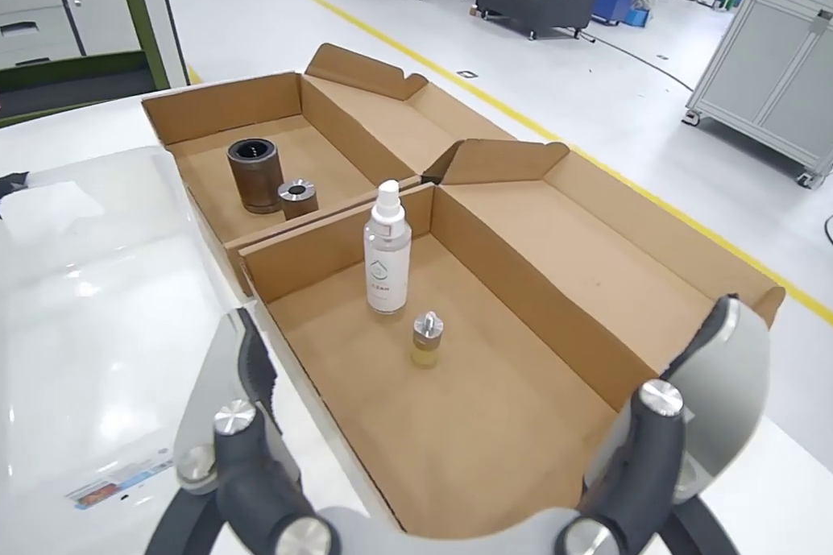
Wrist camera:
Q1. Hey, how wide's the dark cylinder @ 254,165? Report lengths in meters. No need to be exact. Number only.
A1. 0.05

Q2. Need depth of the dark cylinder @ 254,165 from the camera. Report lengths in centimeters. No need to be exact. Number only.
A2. 40

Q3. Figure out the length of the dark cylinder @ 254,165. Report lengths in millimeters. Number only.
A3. 82

